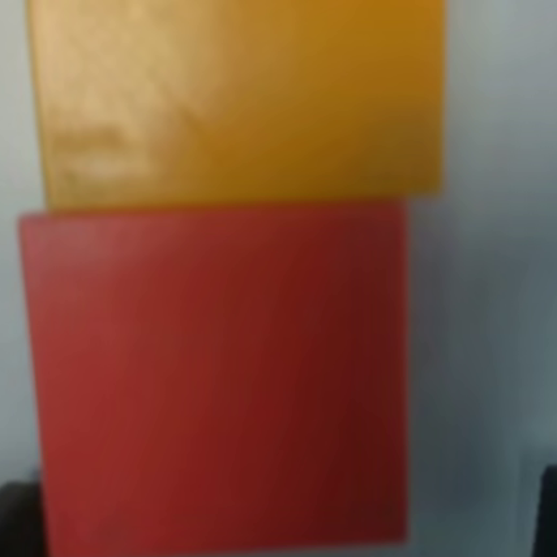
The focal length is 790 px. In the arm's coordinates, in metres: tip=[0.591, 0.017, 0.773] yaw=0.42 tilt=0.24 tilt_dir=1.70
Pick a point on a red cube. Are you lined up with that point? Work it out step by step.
Red cube: at (219, 385)
Where the gripper would land: (270, 493)
Offset right in the picture ≈ -0.010 m
Offset up in the picture ≈ 0.026 m
Picture right, in the arm's axes = (cos(yaw), sin(yaw)) = (cos(0.42), sin(0.42)) = (0.913, 0.408)
Picture up, in the arm's axes = (-sin(yaw), cos(yaw)) = (-0.408, 0.913)
Move = offset right × picture right + offset up × picture up = -0.010 × (0.913, 0.408) + 0.026 × (-0.408, 0.913) = (-0.020, 0.020) m
Goal = tip + move = (0.591, 0.017) + (-0.020, 0.020) = (0.571, 0.037) m
Distance to move = √((-0.020)² + 0.020²) = 0.028 m
Lined up (within 0.02 m)? 0.028 ≥ 0.02, so no
